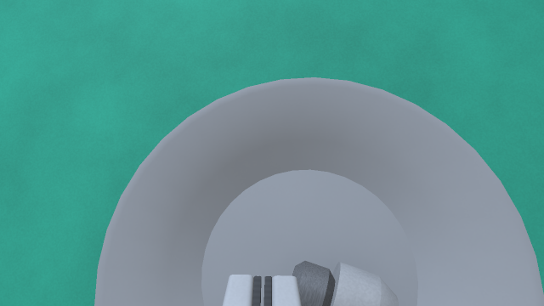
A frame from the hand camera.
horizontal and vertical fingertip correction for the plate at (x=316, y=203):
Right: 0.8 in and up: 0.2 in.
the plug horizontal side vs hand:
Right.
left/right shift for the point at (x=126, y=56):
Left: 2.6 in.
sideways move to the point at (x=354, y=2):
Right: 1.6 in.
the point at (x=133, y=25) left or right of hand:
Left.
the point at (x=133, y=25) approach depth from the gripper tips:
4.0 in.
